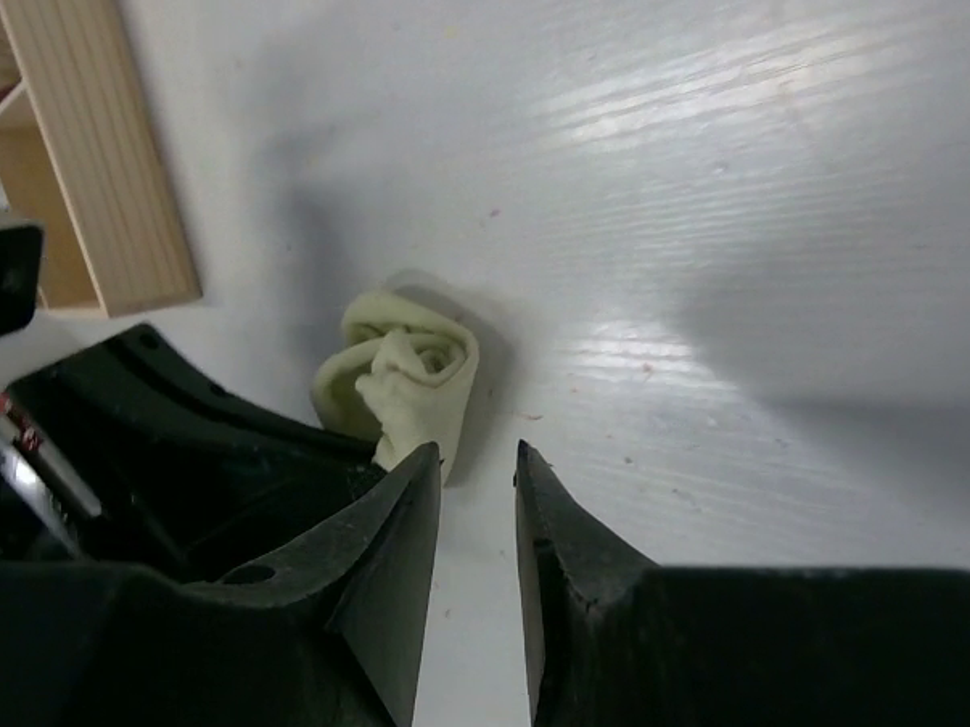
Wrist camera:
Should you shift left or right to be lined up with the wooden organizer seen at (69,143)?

Left.

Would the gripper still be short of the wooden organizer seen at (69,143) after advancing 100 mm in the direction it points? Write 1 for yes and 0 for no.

1

